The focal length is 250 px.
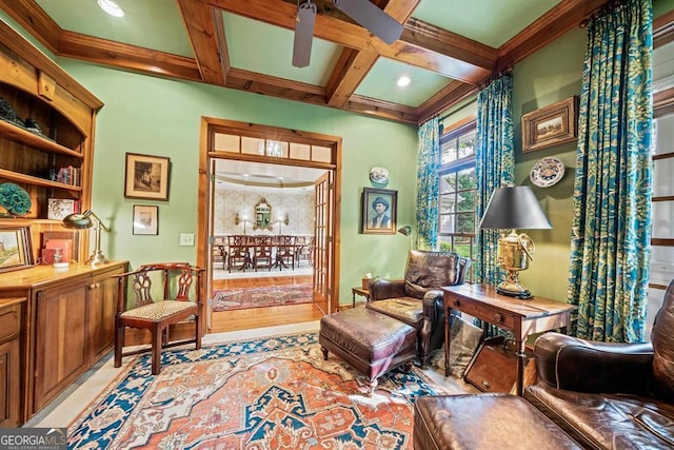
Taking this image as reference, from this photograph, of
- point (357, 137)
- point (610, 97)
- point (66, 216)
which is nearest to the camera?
point (610, 97)

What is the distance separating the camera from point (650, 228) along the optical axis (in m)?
1.58

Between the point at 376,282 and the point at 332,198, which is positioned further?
the point at 332,198

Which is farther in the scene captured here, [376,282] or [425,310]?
[376,282]

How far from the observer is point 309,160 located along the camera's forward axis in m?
3.40

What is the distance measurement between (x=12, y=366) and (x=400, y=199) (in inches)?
151

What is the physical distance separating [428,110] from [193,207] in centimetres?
331

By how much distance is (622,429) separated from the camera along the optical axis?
945 mm

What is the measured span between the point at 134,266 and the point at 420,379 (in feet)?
9.76

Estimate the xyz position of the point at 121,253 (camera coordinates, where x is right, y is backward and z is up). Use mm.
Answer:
(-2219, -2615, -293)

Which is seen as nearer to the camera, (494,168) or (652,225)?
(652,225)

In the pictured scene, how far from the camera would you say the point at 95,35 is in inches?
95.5

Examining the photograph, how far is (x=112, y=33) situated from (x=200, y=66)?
781 millimetres

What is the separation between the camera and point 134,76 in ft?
8.69

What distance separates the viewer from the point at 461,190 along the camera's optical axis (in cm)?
324

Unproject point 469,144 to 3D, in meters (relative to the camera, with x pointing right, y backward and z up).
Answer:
(1.62, -3.12, 0.98)

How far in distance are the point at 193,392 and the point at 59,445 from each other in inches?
26.0

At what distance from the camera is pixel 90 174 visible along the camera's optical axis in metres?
2.49

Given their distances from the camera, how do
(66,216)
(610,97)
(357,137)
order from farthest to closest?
(357,137), (66,216), (610,97)

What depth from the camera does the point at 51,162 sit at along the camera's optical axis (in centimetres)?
238

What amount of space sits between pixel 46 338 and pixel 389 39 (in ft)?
9.44

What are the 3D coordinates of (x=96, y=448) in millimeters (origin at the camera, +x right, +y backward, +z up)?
(-1294, -1364, -1200)

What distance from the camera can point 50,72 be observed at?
1935 millimetres
